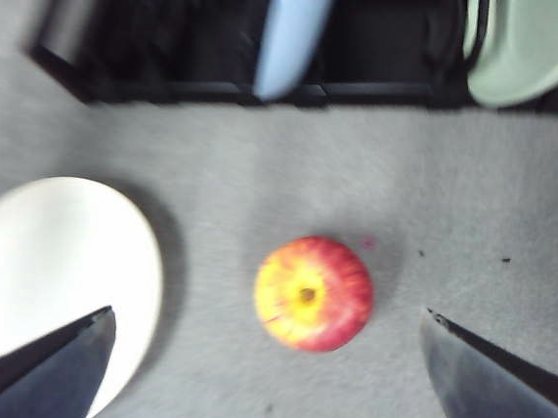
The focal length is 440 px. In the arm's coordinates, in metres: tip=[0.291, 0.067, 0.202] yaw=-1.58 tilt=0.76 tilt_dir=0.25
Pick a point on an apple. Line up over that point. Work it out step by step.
Apple: at (314, 288)
Spot straight below the gripper: (339, 363)
Gap right in the picture ≈ -0.006 m
Gap up in the picture ≈ 0.037 m
Picture right, in the arm's axes = (cos(yaw), sin(yaw)) = (cos(-1.58), sin(-1.58)) = (-0.009, -1.000)
Picture up, in the arm's axes = (-sin(yaw), cos(yaw)) = (1.000, -0.009)
Move = gap right · picture right + gap up · picture up = -0.006 · (-0.009, -1.000) + 0.037 · (1.000, -0.009) = (0.037, 0.006) m
Target = tip + move = (0.291, 0.067) + (0.037, 0.006) = (0.328, 0.073) m
Length of the move = √(0.037² + 0.006²) = 0.037 m
Lined up to begin with (within 0.02 m)? 0.037 ≥ 0.02, so no
